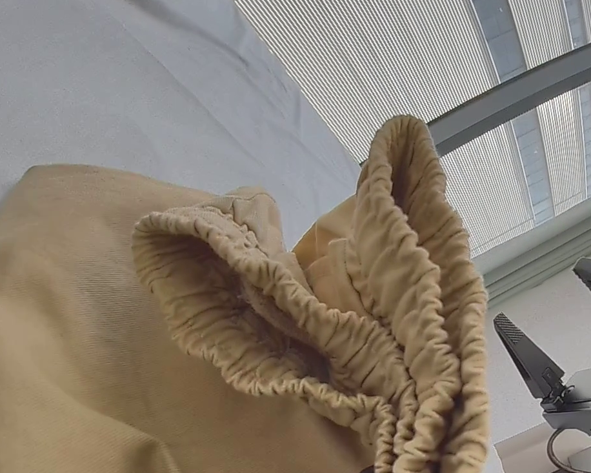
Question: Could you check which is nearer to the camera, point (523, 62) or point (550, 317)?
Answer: point (523, 62)

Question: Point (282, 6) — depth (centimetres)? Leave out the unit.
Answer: 98.2

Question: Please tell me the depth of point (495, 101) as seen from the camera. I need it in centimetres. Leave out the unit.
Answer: 112.6

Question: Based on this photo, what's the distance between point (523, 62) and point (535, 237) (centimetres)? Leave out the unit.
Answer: 85.4

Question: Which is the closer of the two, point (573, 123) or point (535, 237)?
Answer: point (573, 123)

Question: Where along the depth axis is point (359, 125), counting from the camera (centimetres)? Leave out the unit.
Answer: 125.1

